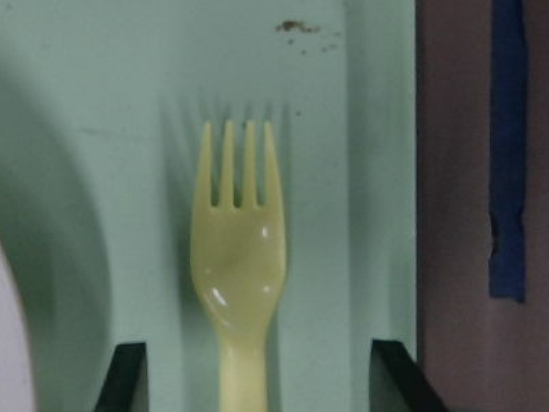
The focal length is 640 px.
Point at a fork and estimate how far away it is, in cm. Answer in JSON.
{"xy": [240, 270], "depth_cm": 17.0}
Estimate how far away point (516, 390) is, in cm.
18.1
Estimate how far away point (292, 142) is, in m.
0.172
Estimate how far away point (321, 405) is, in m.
0.179
